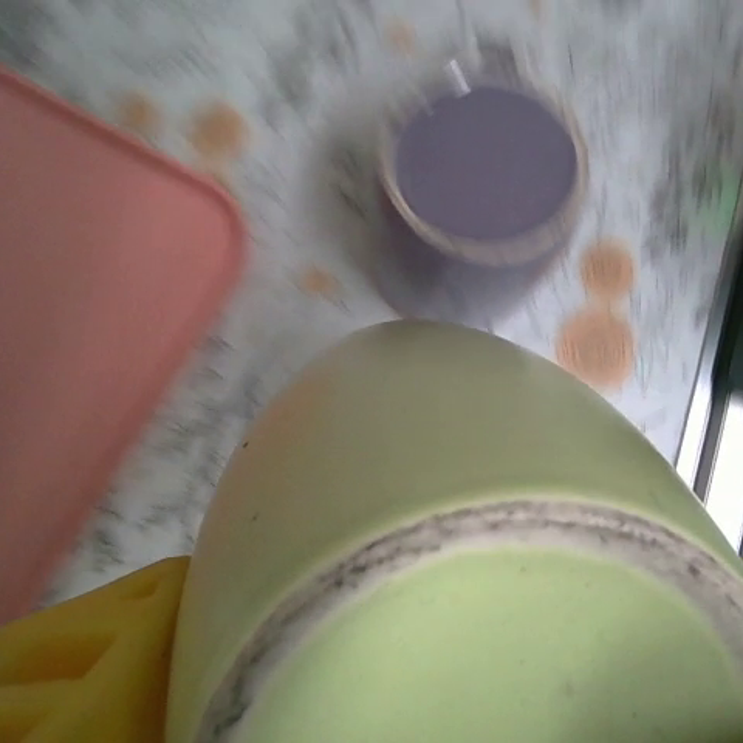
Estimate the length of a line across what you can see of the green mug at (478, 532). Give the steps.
Actual span ≈ 6.0 cm
Edges: (200, 532), (720, 532)
Span in the image = 720 - 200 = 520 px
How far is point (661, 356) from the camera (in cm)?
29.5
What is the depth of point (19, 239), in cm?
26.8
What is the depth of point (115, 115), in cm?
28.6
